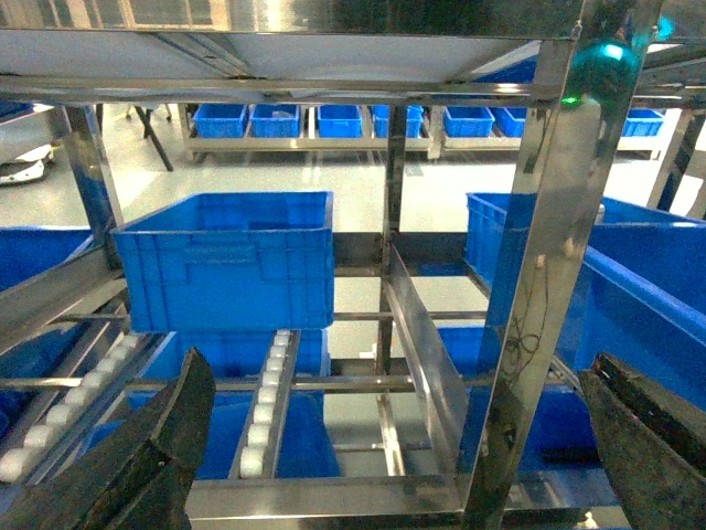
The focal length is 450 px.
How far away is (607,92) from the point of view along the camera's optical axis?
0.217m

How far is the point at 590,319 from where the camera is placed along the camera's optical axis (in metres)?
0.531

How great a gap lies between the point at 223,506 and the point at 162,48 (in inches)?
14.72

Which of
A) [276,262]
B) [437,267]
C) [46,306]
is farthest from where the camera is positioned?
[437,267]

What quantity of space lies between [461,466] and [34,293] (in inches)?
31.05

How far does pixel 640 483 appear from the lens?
0.268 ft

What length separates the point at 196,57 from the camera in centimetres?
31.7

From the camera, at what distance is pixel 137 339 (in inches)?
26.69

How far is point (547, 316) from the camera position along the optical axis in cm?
28.4

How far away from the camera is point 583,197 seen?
24.4 cm

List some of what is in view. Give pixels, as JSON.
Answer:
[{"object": "steel post", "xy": [541, 299]}]

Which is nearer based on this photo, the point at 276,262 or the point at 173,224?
the point at 276,262

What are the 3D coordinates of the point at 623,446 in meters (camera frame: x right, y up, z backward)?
(0.050, -0.033, -0.086)

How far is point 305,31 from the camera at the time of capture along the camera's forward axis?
0.664 feet

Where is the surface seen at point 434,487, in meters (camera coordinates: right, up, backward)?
(0.067, -0.201, -0.421)

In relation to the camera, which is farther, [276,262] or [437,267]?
[437,267]

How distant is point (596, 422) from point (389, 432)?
1084mm

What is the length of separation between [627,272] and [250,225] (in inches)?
31.88
